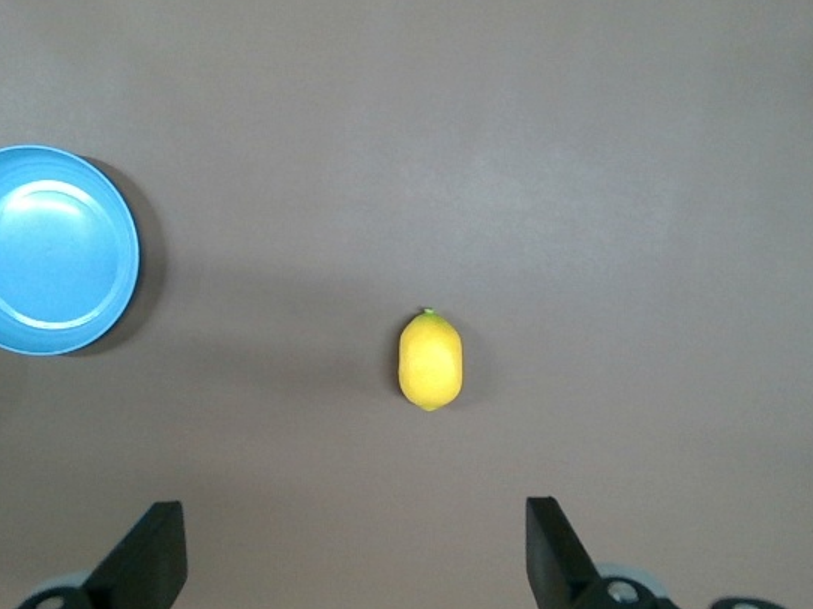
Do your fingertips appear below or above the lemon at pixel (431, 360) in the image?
below
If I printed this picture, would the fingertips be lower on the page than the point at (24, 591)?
no
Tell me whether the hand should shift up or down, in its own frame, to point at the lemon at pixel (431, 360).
down
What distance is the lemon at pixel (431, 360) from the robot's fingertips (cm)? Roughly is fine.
35
